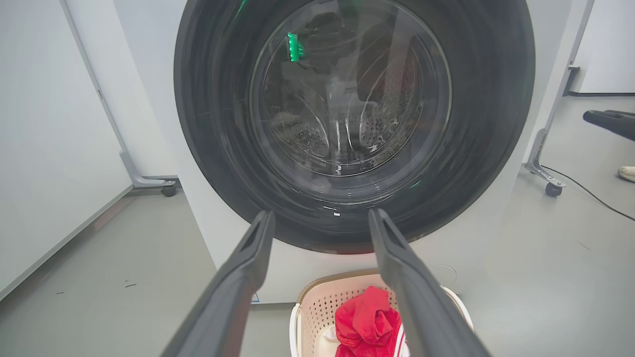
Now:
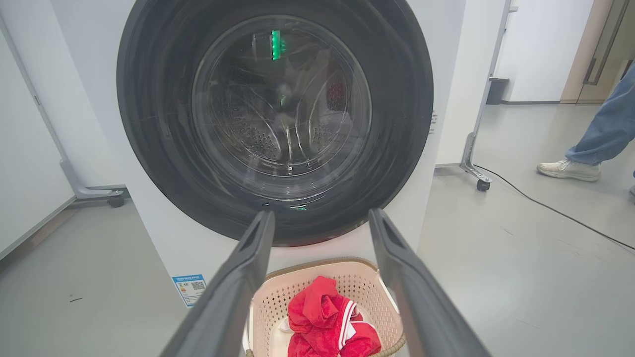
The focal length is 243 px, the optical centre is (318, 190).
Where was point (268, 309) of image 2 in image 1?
[314, 316]
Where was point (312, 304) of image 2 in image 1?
[364, 317]
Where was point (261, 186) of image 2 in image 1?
[314, 186]
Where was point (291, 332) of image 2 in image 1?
[338, 342]
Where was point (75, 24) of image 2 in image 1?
[133, 13]
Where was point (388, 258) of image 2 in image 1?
on the gripper
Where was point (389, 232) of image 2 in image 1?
on the gripper
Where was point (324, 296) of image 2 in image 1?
[378, 311]
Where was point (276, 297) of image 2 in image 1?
[322, 304]
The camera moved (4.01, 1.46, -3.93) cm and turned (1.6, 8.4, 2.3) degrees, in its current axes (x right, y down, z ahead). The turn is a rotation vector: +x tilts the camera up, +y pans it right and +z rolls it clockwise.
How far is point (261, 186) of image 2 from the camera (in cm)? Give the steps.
Same point in image 1: (314, 186)
Lens distortion: small
With the camera's turn undone = (314, 186) rotated by (-1.6, -8.4, -2.3) degrees = (278, 194)
Disparity in x = 278 - 261 = 17 px
Pixels from centre = 278 - 318 = -40 px
Depth = (focal length * move right - pixels from centre * move ahead) / disparity = (243 * 4.01 - (-40) * (-3.93)) / 17 = (974.43 - 157.2) / 17 = 817.23 / 17 = 48.1 cm
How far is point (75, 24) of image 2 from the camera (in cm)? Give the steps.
Same point in image 1: (133, 13)
Lens distortion: too large to triangulate
Estimated depth: about 31.3 cm
